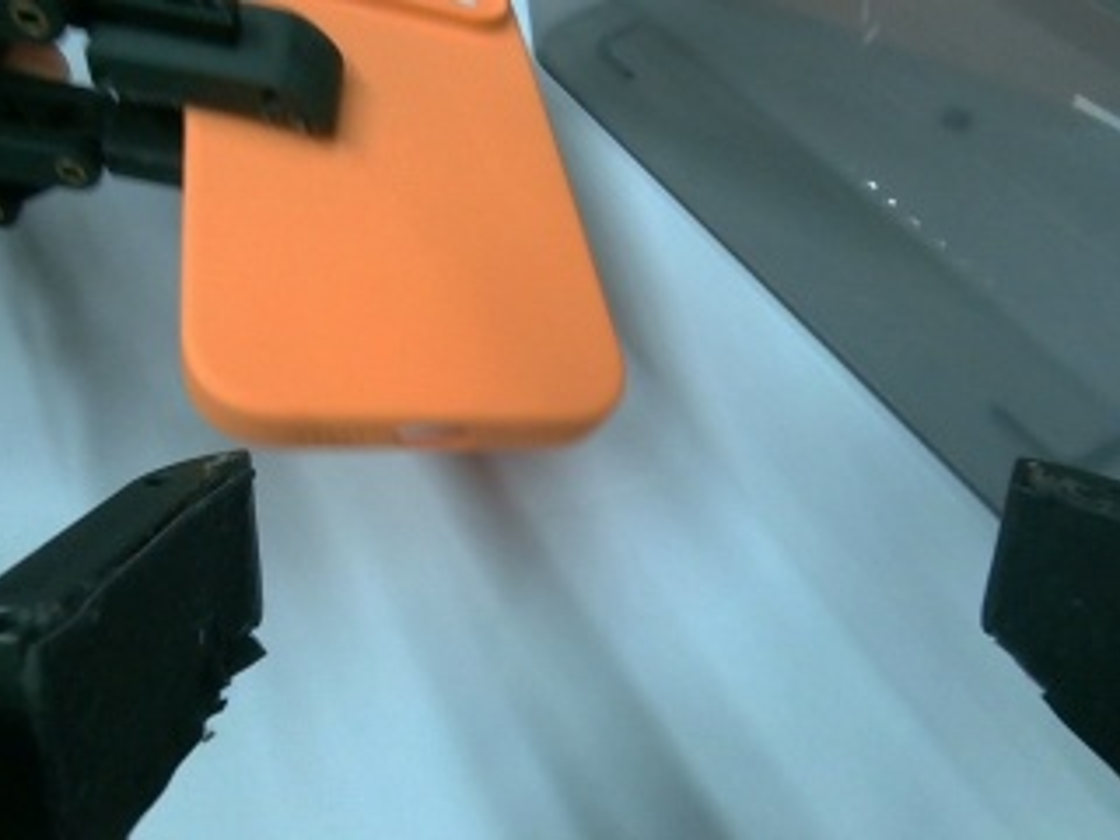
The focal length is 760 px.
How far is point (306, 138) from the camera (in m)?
0.139
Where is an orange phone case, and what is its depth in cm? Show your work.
Location: (400, 323)
Edge pixels: (187, 224), (579, 224)
Apparent span = 579 - 187 = 392 px
Real span ≈ 6.9 cm
Depth = focal length * real span / apparent span = 760 * 6.9 / 392 = 13.4 cm
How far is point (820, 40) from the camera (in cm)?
23.8
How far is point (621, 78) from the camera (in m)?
0.237
